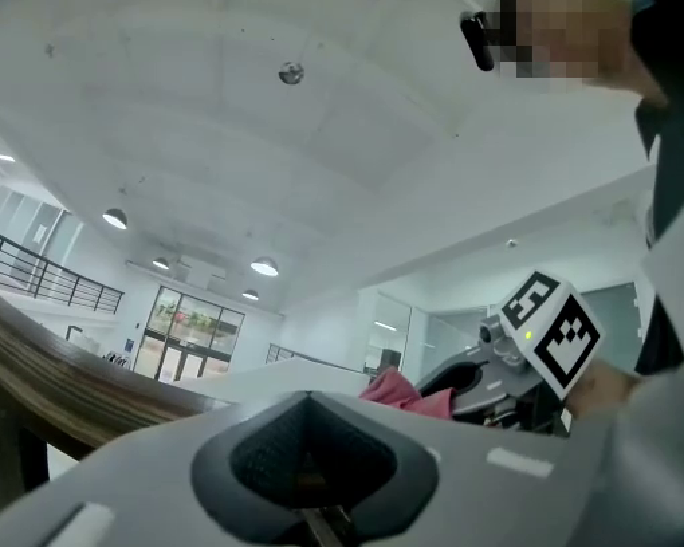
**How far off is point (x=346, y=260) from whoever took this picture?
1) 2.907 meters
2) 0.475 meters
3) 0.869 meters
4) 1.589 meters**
1)

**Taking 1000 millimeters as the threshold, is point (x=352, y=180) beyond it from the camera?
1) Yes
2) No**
1)

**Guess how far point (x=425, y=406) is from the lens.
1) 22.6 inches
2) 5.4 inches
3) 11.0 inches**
2)

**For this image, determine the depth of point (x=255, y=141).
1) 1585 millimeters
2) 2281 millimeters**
2)

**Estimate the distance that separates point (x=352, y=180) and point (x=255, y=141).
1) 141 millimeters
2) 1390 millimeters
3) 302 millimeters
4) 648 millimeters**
2)

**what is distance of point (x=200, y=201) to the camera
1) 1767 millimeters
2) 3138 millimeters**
2)

